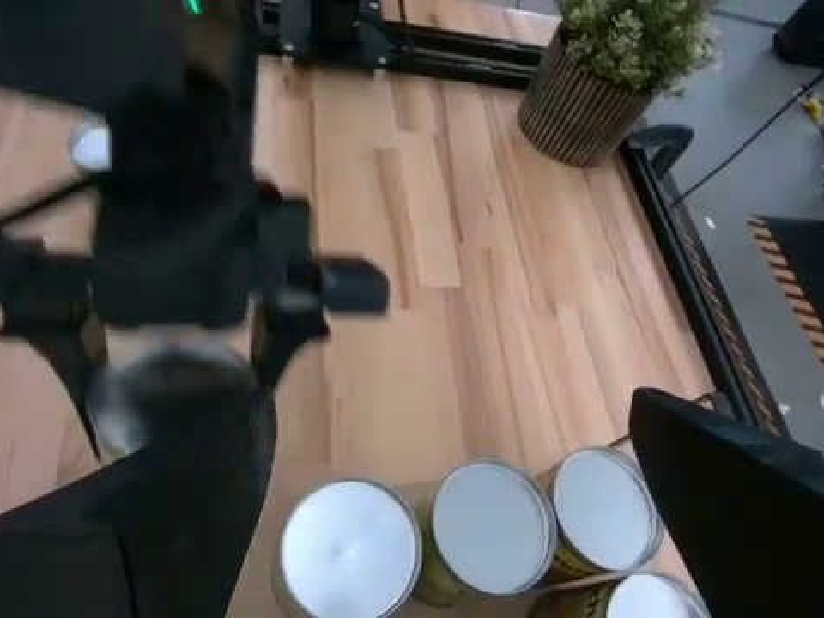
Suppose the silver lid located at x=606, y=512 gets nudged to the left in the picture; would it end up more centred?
yes

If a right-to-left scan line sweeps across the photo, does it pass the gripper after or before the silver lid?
after

